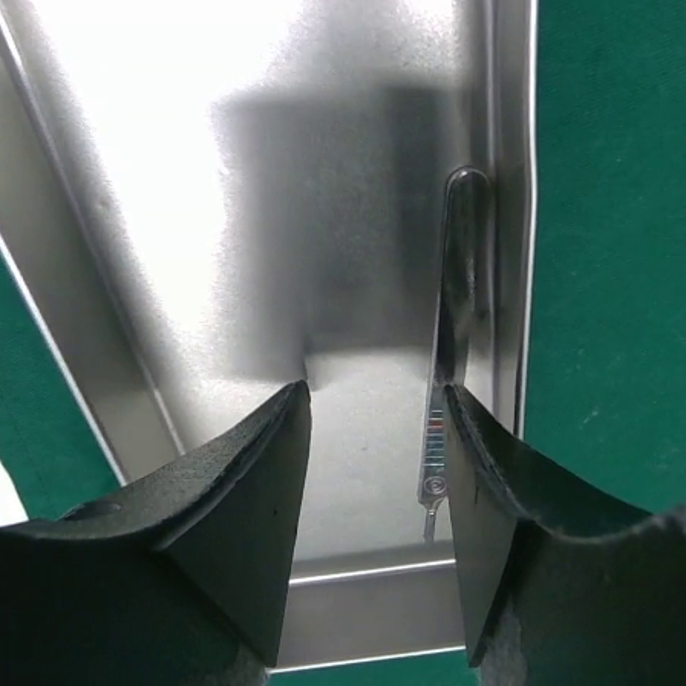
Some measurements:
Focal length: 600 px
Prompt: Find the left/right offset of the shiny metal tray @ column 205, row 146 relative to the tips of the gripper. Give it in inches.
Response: Left 1.3 inches

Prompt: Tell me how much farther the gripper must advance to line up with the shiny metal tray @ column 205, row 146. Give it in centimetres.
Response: Approximately 2.1 centimetres

